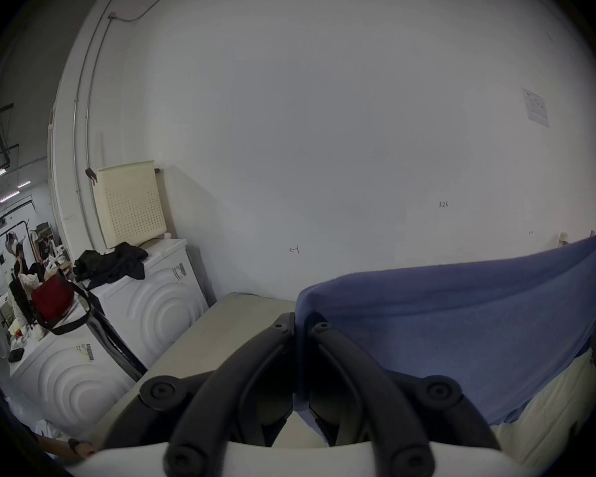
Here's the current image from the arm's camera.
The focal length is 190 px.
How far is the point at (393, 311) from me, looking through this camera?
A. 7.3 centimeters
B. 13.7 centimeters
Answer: B.
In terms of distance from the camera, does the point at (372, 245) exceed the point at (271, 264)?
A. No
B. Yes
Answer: A.
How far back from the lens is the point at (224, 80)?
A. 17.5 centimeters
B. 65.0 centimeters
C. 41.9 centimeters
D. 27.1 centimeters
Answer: B.
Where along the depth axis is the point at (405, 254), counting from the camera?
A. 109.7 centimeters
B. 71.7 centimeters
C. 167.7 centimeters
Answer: B.
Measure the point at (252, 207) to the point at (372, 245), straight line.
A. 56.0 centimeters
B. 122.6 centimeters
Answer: A.
